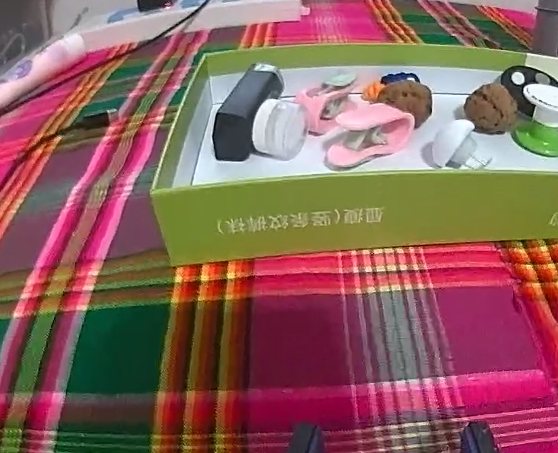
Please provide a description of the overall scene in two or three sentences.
A shallow, open box holding an assortment of small objects, including pink clips, brown fuzzy balls and a black block-like item, rests on a surface covered with brightly coloured fabric. A white power strip and a dark cable lie behind and to the left of the box, near a pale pink tube-like object. The tips of two dark objects, probably the gripper's fingers, are visible at the bottom edge of the image.

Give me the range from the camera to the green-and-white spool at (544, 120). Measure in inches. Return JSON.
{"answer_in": 8.6}

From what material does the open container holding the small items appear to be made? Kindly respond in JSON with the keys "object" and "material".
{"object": "open container", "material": "cardboard"}

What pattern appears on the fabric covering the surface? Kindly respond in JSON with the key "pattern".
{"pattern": "plaid"}

